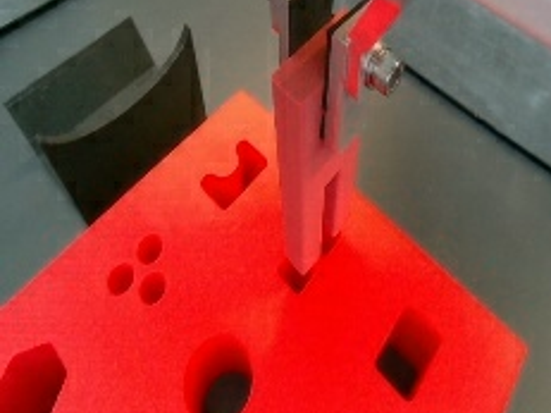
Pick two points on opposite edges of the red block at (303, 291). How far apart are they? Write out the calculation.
Actual span ≈ 25.3 cm
Edge pixels: (22, 291), (466, 291)
Apparent span = 466 - 22 = 444 px
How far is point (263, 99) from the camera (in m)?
0.354
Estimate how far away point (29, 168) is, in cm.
31.2
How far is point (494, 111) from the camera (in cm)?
33.6
